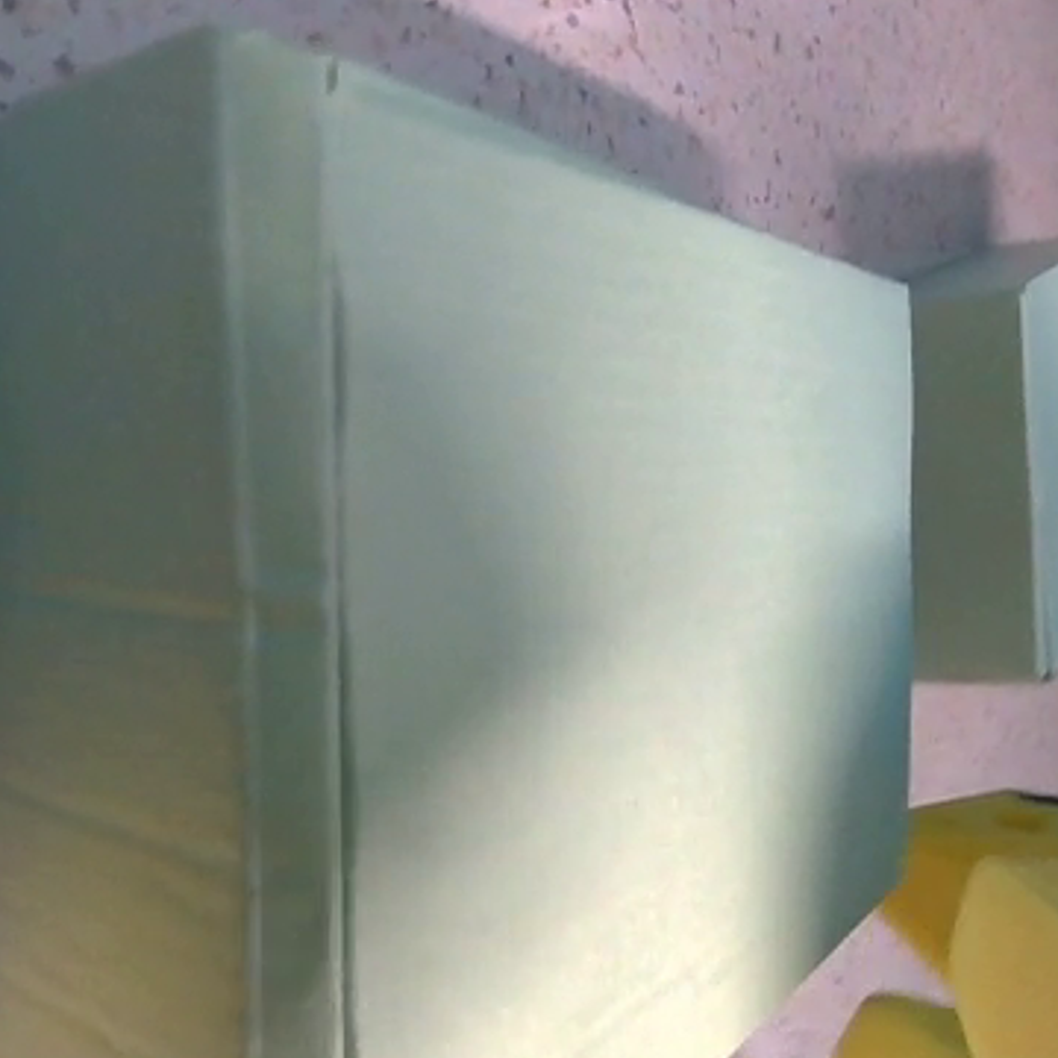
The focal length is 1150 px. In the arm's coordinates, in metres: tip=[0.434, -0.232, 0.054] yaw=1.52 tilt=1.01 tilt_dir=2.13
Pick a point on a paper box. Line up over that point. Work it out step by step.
Paper box: pixel (445, 489)
Where the gripper would land: (407, 903)
Gap right in the image ≈ 0.004 m
Gap up in the image ≈ 0.034 m
Image right, in the arm's axes = (cos(yaw), sin(yaw)) = (cos(1.52), sin(1.52)) = (0.051, 0.999)
Image up, in the arm's axes = (-sin(yaw), cos(yaw)) = (-0.999, 0.051)
Move = gap right × image right + gap up × image up = 0.004 × (0.051, 0.999) + 0.034 × (-0.999, 0.051) = (-0.034, 0.006) m
New position = tip + move = (0.434, -0.232) + (-0.034, 0.006) = (0.400, -0.226) m
Length of the move = √((-0.034)² + 0.006²) = 0.035 m
Lined up to begin with (within 0.02 m)? 0.035 ≥ 0.02, so no
